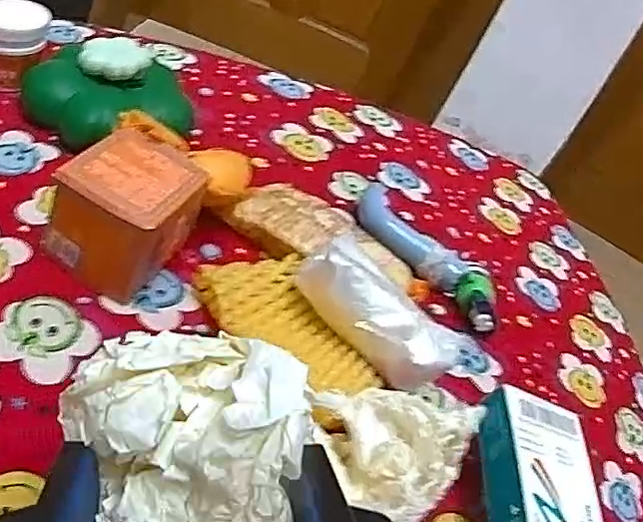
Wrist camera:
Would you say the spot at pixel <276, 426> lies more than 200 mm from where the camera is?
no
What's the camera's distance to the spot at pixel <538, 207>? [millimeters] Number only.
487
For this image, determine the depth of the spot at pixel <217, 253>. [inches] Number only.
10.9
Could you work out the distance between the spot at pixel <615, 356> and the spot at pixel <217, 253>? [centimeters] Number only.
27.0
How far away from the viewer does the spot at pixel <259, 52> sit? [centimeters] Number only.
177.1
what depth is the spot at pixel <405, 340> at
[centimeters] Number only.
24.0
